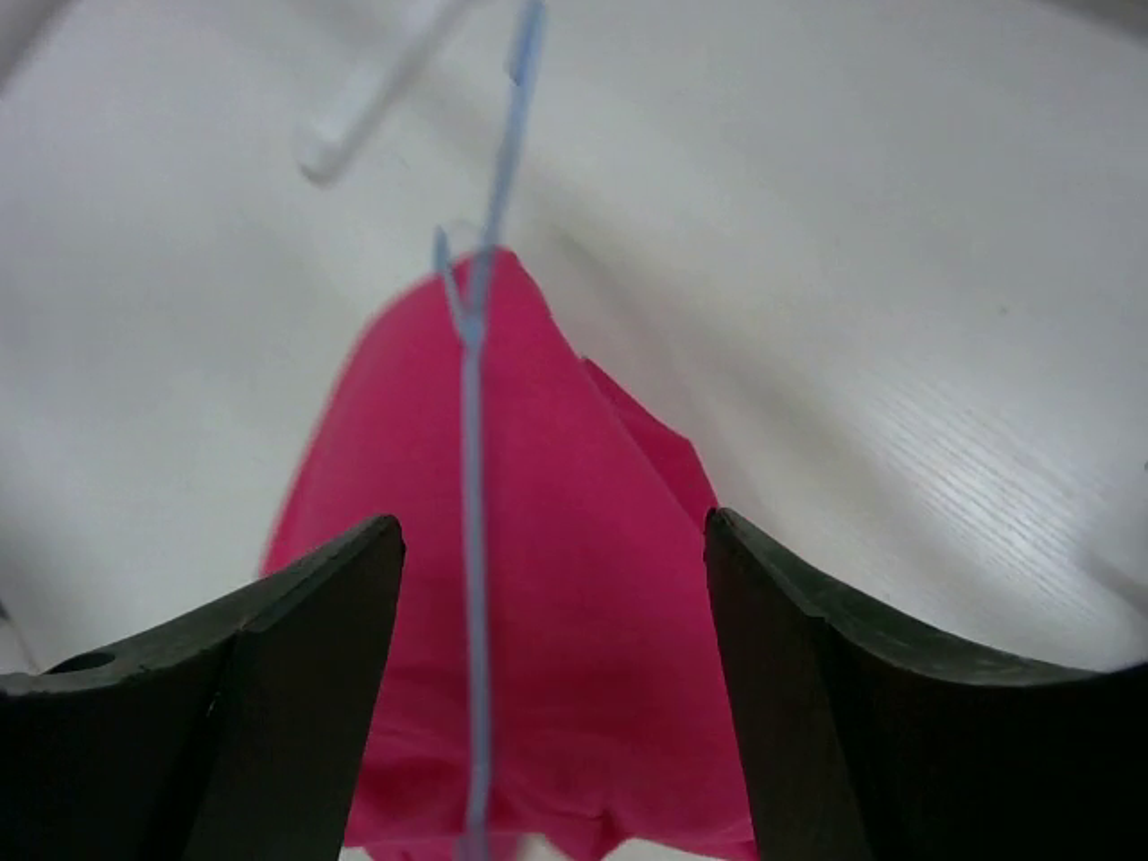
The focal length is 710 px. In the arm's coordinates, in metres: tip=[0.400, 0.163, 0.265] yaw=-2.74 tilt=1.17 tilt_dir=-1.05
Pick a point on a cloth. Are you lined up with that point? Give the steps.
Cloth: pixel (616, 748)
Where the gripper would land if lowered straight down: (671, 580)
Offset right in the image ≈ -0.027 m
Offset up in the image ≈ -0.066 m
Image right, in the arm's axes = (cos(yaw), sin(yaw)) = (cos(-2.74), sin(-2.74)) = (-0.920, -0.391)
Image up, in the arm's axes = (-sin(yaw), cos(yaw)) = (0.391, -0.920)
Move = offset right * image right + offset up * image up = -0.027 * (-0.920, -0.391) + (-0.066) * (0.391, -0.920) = (-0.001, 0.071) m
New position = tip + move = (0.400, 0.163) + (-0.001, 0.071) = (0.399, 0.234) m
Length of the move = sqrt((-0.001)^2 + 0.071^2) = 0.071 m
Lined up (within 0.02 m)? 0.071 >= 0.02, so no
